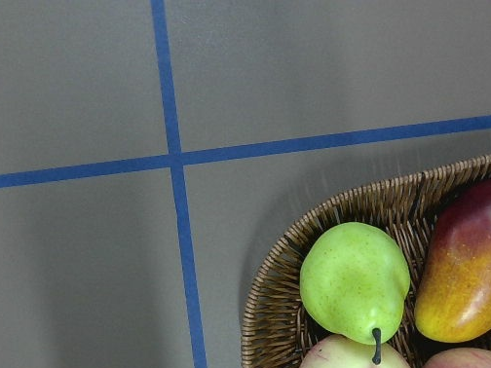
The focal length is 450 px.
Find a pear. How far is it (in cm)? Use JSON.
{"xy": [355, 273], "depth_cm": 27.7}
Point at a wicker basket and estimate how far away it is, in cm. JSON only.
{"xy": [279, 331], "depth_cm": 34.1}
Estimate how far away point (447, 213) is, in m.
0.314
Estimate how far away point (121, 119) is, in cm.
35.0
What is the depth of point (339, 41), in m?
0.348
